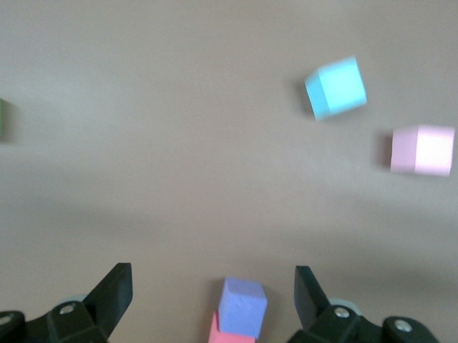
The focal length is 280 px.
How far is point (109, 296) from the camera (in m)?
0.123
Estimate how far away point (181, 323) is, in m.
0.450
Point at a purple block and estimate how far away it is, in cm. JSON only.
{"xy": [242, 307], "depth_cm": 40.0}
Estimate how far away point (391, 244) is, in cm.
48.0
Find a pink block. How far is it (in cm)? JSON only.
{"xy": [424, 146], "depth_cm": 41.6}
